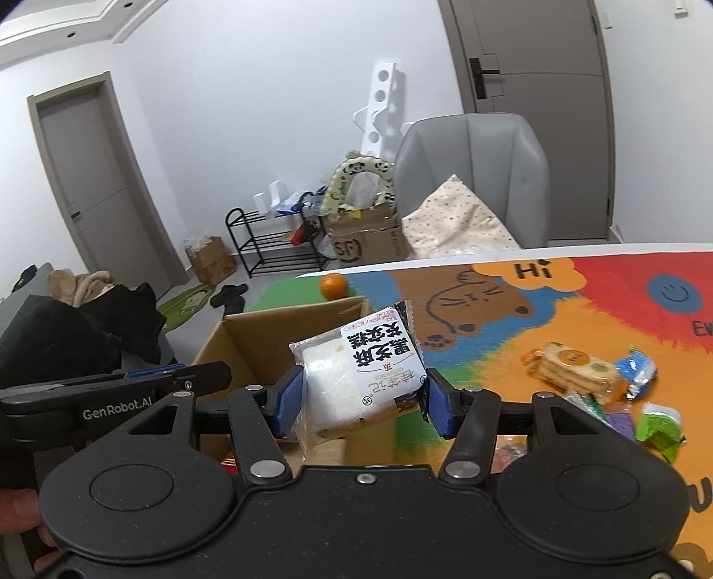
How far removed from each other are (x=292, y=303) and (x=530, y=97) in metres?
1.69

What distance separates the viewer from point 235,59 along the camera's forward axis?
1.59 m

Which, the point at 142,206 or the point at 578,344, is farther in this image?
the point at 142,206

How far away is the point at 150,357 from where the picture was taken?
1.20 m

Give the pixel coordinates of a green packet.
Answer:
(660, 430)

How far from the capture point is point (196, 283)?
2566 millimetres

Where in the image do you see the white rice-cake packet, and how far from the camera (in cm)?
(357, 370), 13.0 cm

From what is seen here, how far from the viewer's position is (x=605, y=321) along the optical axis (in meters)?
0.31

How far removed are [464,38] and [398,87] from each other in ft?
1.55

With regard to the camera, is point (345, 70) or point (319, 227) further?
point (319, 227)

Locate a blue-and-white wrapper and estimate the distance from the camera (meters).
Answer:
[637, 372], 0.218 meters

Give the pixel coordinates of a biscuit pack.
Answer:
(575, 368)

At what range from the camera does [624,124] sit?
3.730ft

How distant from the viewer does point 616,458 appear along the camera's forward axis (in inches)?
1.95

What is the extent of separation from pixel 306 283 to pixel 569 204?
1.78m

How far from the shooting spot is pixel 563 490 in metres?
0.04

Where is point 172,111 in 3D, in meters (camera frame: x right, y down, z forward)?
(-1.427, -1.348, 1.877)

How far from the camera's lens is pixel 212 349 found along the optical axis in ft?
0.95

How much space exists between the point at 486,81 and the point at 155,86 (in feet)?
7.49

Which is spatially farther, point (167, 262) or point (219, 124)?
point (167, 262)

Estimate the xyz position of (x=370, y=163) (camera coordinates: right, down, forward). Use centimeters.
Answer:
(2.4, -61.9, 149.1)
